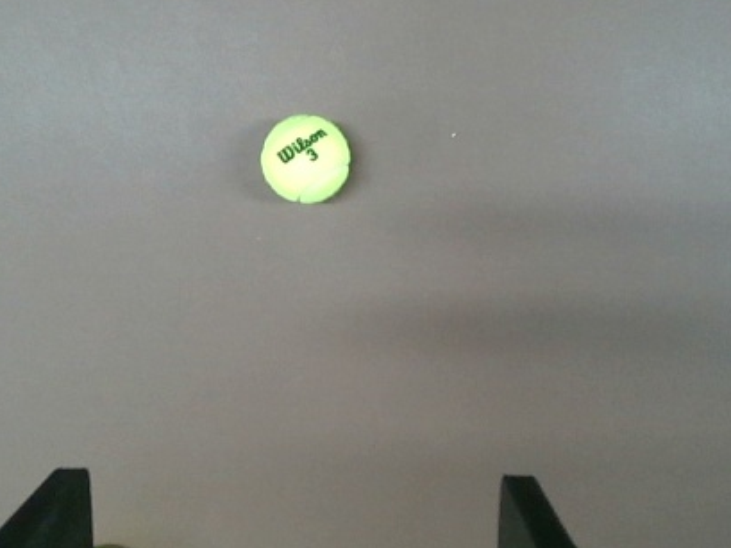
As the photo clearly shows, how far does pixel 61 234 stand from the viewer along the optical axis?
578mm

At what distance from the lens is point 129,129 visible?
0.564 metres

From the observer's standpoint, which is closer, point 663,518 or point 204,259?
point 204,259

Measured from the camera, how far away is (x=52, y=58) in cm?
55.1

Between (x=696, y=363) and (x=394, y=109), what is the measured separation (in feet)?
1.133

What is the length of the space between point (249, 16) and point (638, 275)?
1.291ft

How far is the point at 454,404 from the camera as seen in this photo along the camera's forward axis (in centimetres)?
61.8

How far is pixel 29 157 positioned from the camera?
565mm

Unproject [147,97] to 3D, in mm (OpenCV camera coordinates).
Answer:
(-180, -146, 560)

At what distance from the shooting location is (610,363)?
2.021 feet

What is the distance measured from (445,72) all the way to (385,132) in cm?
7.0

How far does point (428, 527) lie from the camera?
0.638 metres

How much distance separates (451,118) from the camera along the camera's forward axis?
1.879 ft

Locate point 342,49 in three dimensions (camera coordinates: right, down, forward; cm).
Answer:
(-1.9, -18.4, 55.9)

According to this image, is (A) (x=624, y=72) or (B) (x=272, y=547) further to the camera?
(B) (x=272, y=547)

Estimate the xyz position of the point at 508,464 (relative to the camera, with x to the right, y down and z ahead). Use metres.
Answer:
(0.127, 0.171, 0.630)

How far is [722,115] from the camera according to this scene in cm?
58.0

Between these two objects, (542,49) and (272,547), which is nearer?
(542,49)

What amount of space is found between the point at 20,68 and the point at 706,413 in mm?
660

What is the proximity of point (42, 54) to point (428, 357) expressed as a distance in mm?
412

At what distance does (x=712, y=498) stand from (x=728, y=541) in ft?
0.151
